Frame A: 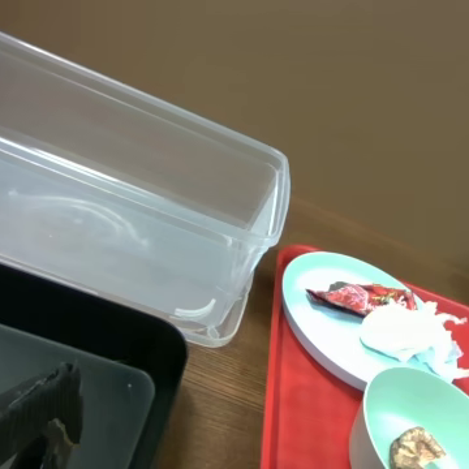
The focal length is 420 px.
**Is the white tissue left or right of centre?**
right

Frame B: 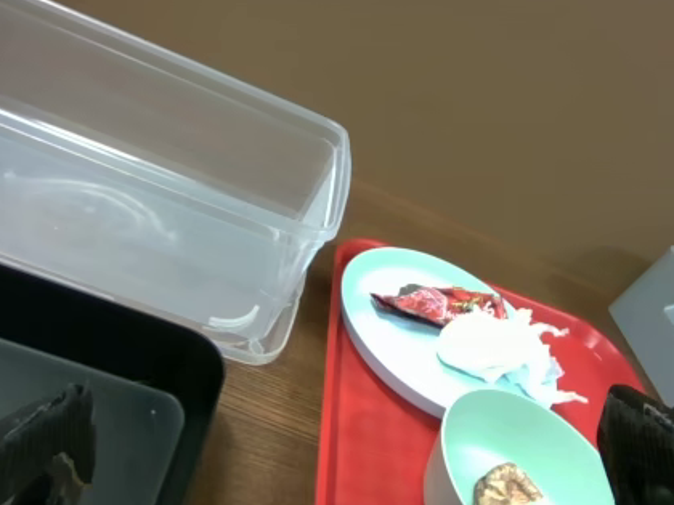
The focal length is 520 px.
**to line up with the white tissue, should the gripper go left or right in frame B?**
right

